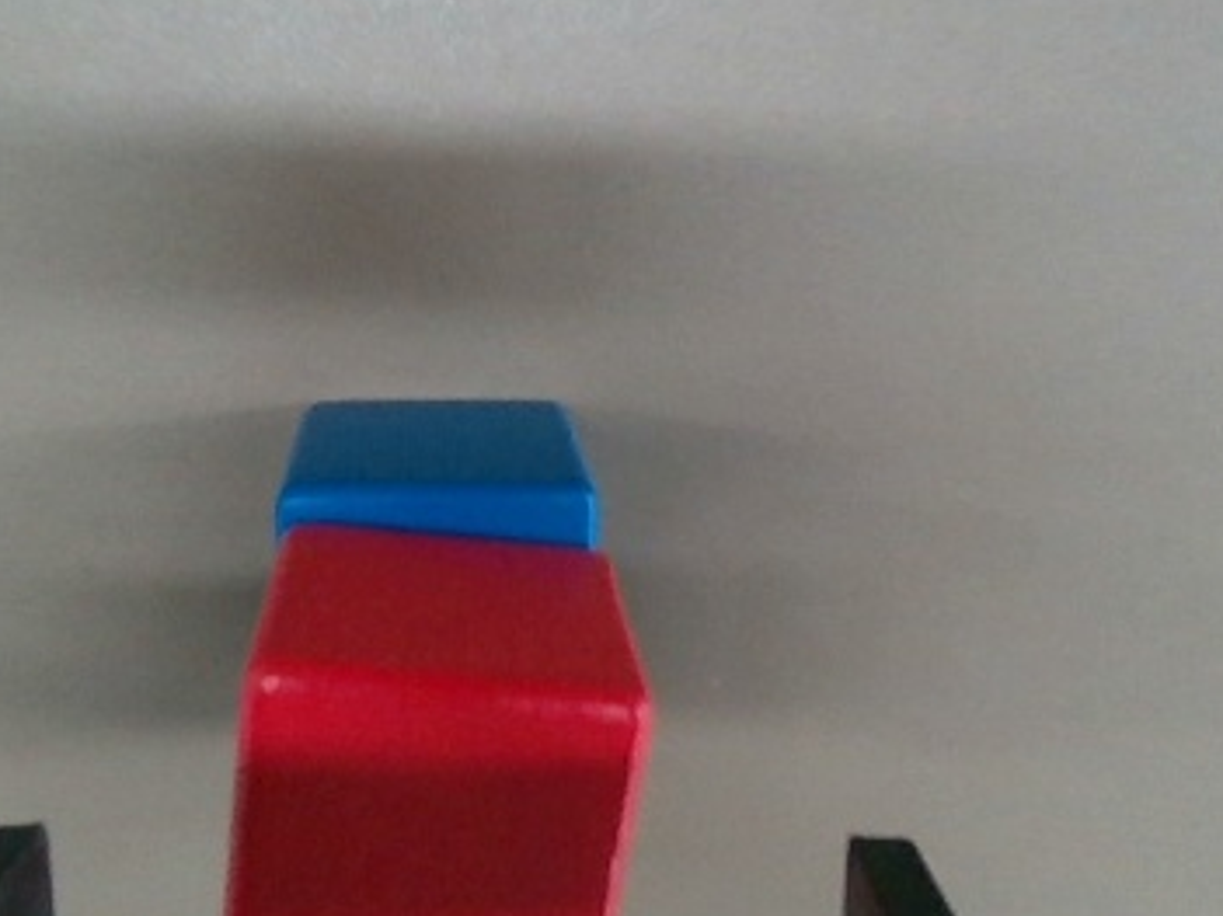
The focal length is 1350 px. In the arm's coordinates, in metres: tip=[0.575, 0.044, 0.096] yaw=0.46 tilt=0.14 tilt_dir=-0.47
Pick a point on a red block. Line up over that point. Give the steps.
Red block: pixel (440, 767)
Going straight down, the gripper lands at: (459, 850)
Gap right in the image ≈ -0.002 m
Gap up in the image ≈ 0.011 m
Image right, in the arm's axes = (cos(yaw), sin(yaw)) = (cos(0.46), sin(0.46)) = (0.896, 0.444)
Image up, in the arm's axes = (-sin(yaw), cos(yaw)) = (-0.444, 0.896)
Move = gap right × image right + gap up × image up = -0.002 × (0.896, 0.444) + 0.011 × (-0.444, 0.896) = (-0.007, 0.009) m
New position = tip + move = (0.575, 0.044) + (-0.007, 0.009) = (0.568, 0.053) m
Distance to move = √((-0.007)² + 0.009²) = 0.011 m
Lined up before the move (within 0.02 m)? 0.011 < 0.02, so yes
